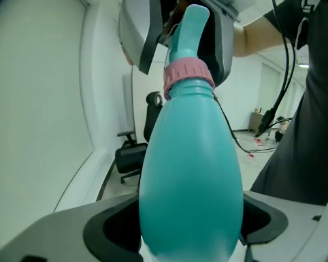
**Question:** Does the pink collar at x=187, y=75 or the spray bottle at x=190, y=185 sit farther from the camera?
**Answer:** the pink collar

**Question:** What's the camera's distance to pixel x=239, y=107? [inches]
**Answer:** 97.2 inches

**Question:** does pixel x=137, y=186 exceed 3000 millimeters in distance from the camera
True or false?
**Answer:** false

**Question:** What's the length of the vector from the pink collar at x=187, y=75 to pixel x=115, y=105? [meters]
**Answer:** 2.313 meters

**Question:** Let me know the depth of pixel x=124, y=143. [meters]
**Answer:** 2.490 meters

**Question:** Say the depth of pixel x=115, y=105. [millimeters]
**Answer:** 2100 millimeters

